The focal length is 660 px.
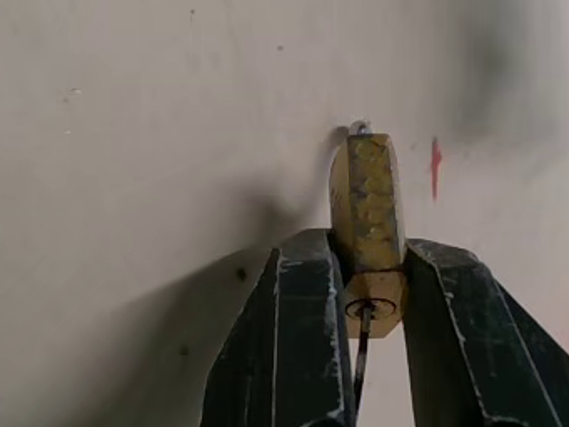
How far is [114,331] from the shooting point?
0.278ft

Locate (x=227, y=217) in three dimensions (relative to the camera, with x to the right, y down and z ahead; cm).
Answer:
(-0.8, 0.1, 10.1)

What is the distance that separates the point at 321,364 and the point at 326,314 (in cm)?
1.1

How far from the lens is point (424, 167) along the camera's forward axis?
0.169m

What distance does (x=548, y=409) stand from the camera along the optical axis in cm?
6.4

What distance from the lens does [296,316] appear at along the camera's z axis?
0.088 metres

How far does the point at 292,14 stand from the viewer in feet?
0.378

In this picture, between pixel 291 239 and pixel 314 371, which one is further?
pixel 291 239

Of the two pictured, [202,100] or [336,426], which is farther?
[202,100]

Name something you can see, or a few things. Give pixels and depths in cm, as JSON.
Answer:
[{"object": "brass padlock", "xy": [369, 200], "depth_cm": 11.0}]

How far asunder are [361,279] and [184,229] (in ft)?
0.095

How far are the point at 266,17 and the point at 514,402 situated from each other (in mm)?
73

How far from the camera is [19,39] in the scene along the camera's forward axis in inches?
2.92

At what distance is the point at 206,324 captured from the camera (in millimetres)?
97

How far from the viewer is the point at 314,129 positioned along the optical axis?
0.120 metres

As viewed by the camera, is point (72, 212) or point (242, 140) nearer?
point (72, 212)

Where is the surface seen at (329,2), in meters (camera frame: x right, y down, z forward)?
(0.009, -0.040, 0.126)

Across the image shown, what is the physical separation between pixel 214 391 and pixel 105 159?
0.105 ft
